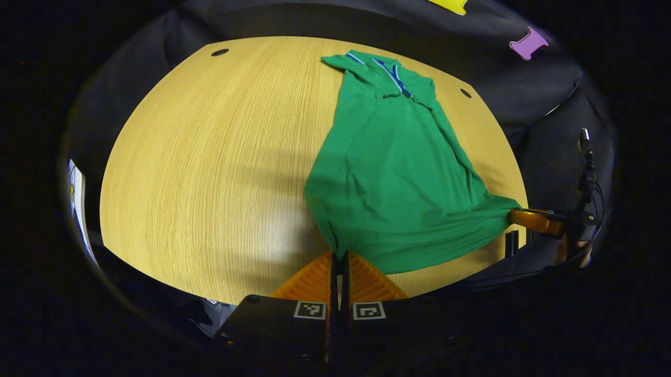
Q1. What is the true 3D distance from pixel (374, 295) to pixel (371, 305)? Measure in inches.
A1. 0.5

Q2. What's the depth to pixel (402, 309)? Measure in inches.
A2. 1.8

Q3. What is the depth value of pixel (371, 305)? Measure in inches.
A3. 2.0

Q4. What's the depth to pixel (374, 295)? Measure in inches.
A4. 2.4

